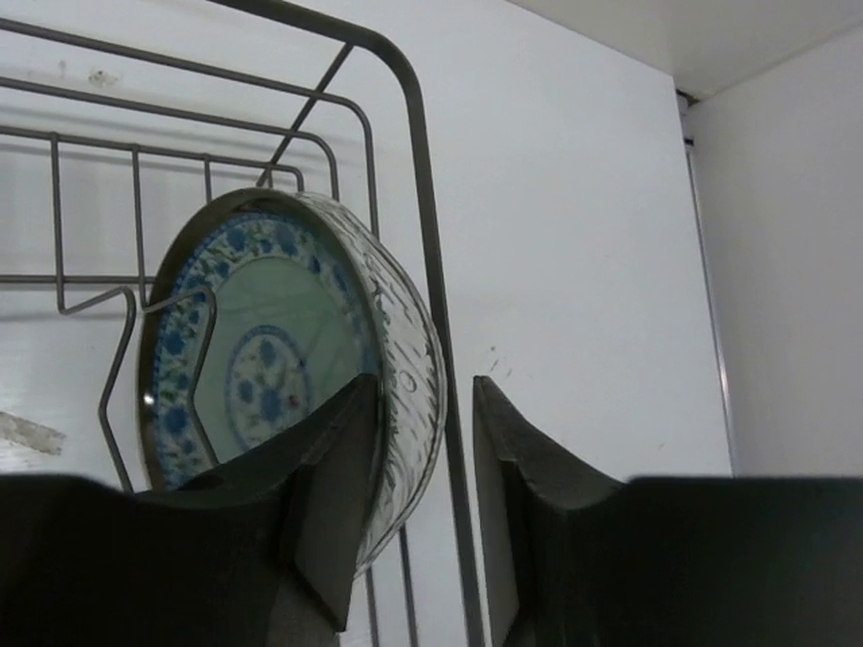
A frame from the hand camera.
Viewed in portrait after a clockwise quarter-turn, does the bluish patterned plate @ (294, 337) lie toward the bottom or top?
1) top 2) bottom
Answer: 1)
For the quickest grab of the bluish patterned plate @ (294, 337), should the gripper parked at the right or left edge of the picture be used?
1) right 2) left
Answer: 2)
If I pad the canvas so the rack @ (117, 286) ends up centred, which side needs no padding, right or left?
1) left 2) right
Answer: 2)
